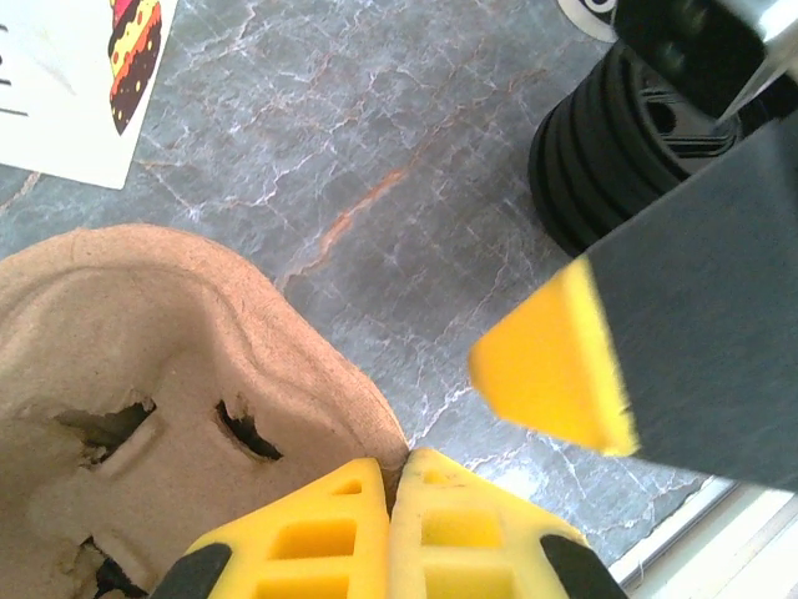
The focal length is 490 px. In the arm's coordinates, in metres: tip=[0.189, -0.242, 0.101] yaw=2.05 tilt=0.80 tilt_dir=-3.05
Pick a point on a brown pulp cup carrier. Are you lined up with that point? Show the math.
Brown pulp cup carrier: pixel (163, 374)
Where the gripper would land if it went straight down: (310, 462)
Error right in the image ≈ -0.048 m
Error up in the image ≈ 0.025 m
Image right, in the arm's axes = (cos(yaw), sin(yaw)) = (cos(2.05), sin(2.05)) = (-0.461, 0.887)
Image up, in the arm's axes = (-sin(yaw), cos(yaw)) = (-0.887, -0.461)
Move = error right * image right + error up * image up = -0.048 * (-0.461, 0.887) + 0.025 * (-0.887, -0.461) = (0.000, -0.054) m
Target = tip + move = (0.189, -0.242) + (0.000, -0.054) = (0.189, -0.296) m
Length of the move = sqrt(0.000^2 + (-0.054)^2) = 0.054 m
Lined up (within 0.02 m)? 0.054 >= 0.02, so no
